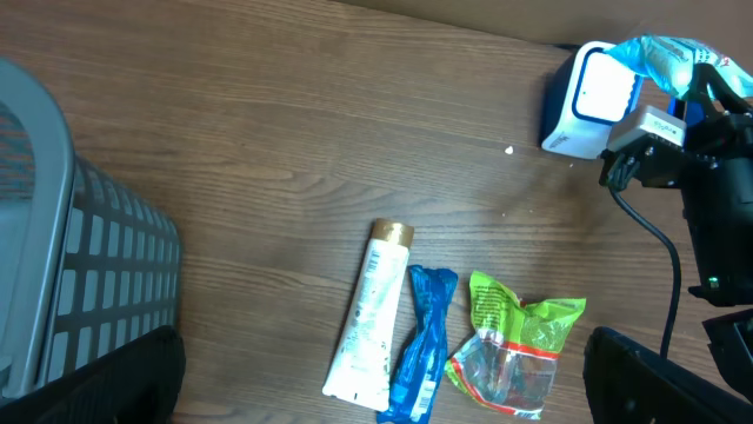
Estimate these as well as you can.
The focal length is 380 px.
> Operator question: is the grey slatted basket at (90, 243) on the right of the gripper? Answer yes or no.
No.
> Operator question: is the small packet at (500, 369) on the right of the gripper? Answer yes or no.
Yes.
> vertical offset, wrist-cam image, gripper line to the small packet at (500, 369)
Down 26.7 cm.
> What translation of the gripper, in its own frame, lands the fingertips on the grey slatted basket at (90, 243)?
Left 18.6 cm; down 5.3 cm; forward 14.0 cm.
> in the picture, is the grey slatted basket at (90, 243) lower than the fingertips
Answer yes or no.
No.
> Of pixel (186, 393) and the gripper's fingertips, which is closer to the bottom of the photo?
Pixel (186, 393).
